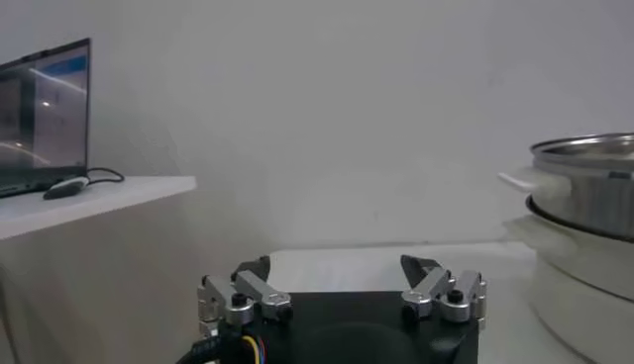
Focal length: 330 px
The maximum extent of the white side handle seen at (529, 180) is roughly 7cm.
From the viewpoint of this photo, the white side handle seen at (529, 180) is 35cm away.
